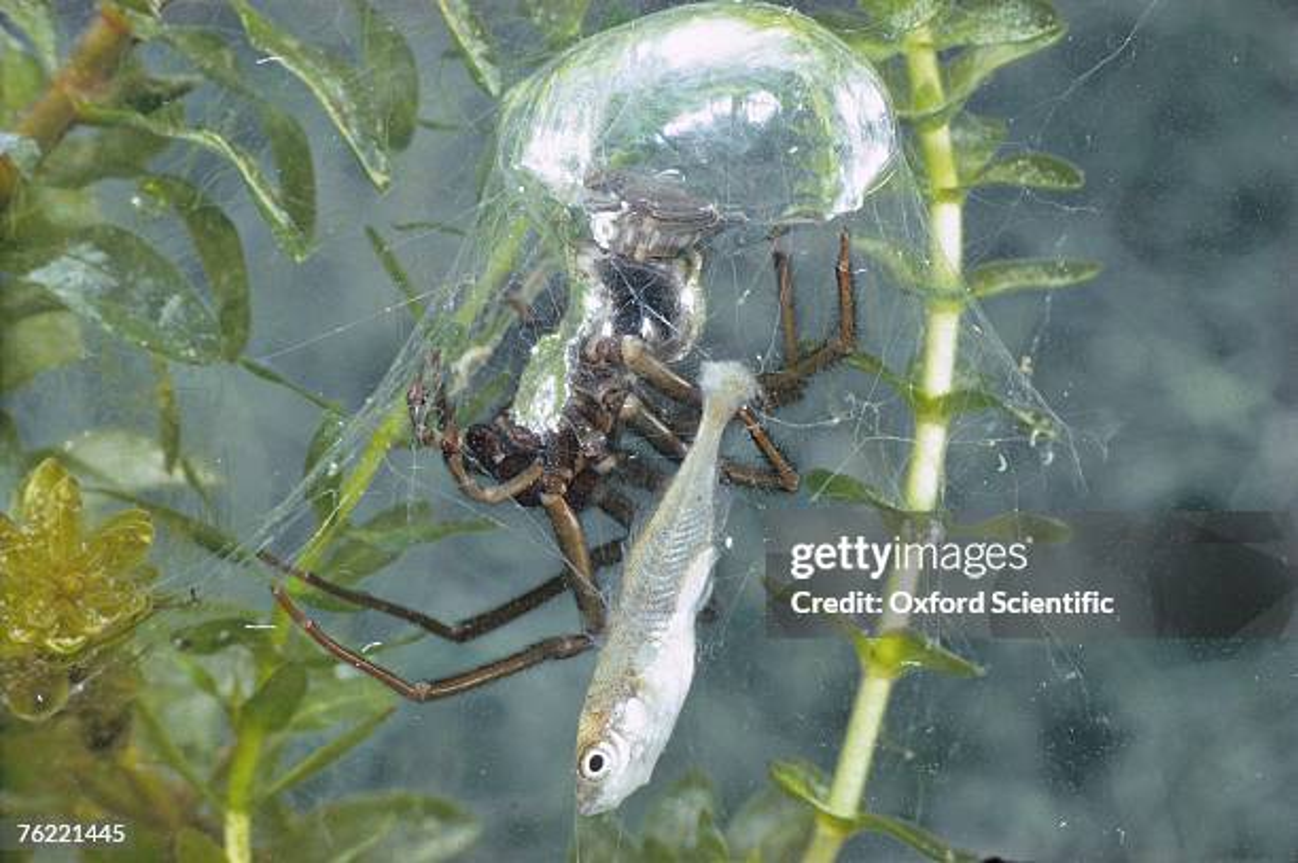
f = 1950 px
Need depth of the small silver fish at column 658, row 618 from the camera. (Unit: metres) Answer in JSON. -> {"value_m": 0.082}
Give the depth of the spot at column 81, row 41 relative to the camera. (Unit: metres) Answer in JSON. -> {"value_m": 0.091}
Depth reading at the water spider at column 594, row 439? (Unit: metres) Answer in JSON. -> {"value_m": 0.084}
